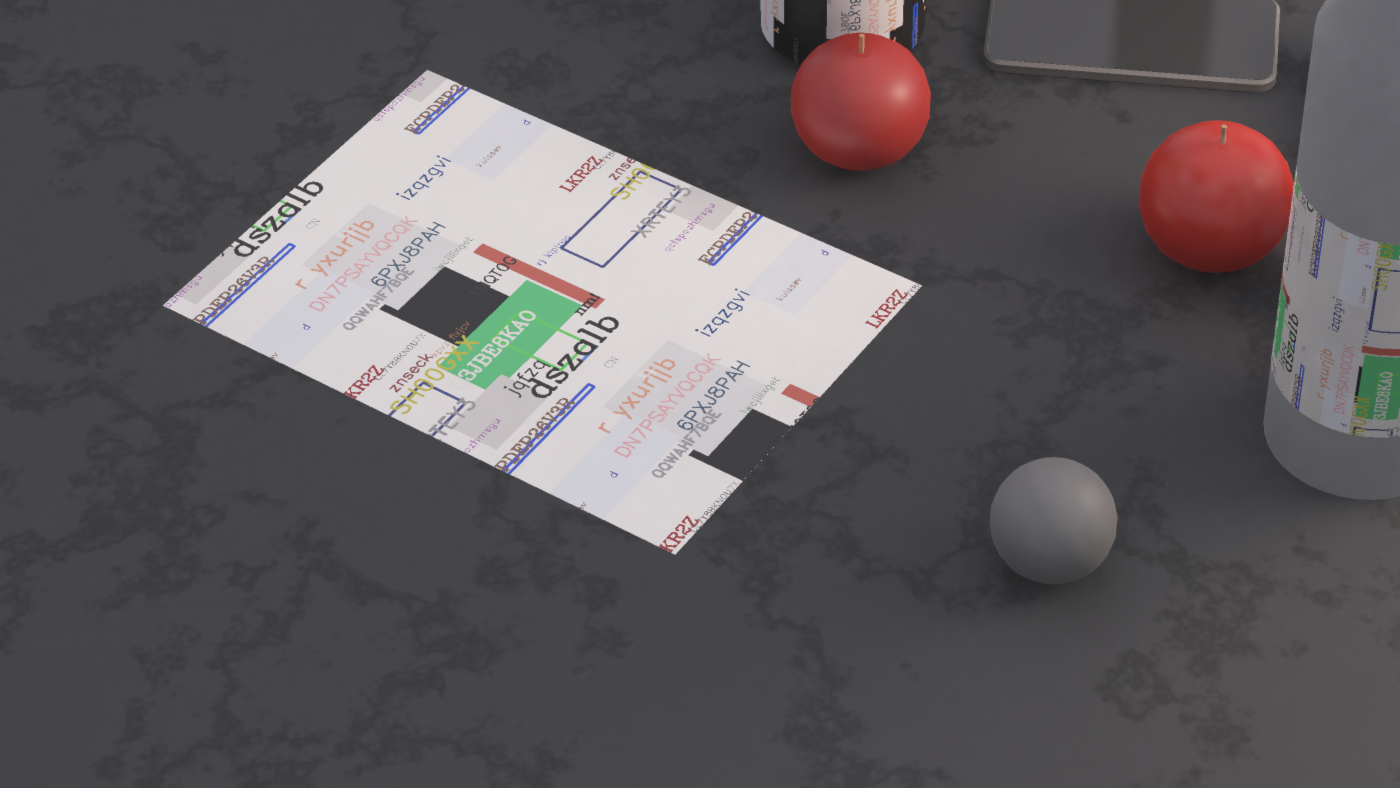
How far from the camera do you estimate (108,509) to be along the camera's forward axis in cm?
167.1

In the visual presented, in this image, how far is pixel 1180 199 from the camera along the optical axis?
1730 mm

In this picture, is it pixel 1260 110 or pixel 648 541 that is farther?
pixel 1260 110

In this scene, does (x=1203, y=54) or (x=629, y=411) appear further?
(x=1203, y=54)

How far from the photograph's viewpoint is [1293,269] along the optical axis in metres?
1.609

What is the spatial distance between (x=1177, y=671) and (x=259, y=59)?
1.984 ft

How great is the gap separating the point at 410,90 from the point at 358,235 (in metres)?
0.111

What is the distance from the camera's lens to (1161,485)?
1.672 meters

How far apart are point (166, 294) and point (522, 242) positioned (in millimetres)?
173

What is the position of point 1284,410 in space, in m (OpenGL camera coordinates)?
(0.263, -0.007, -1.659)

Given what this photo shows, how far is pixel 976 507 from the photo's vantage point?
1664mm

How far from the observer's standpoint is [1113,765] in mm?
1556

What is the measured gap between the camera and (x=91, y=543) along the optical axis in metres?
1.656

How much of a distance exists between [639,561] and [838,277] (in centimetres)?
20.7

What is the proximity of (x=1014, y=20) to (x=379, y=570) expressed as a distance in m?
0.481

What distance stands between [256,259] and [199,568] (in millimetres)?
203

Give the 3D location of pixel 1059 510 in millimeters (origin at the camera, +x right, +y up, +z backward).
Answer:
(155, -50, -1591)

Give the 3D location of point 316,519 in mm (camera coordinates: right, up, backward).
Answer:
(-173, -57, -1665)

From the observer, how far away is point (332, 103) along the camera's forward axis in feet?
6.141

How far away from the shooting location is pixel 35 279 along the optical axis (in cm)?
178.2
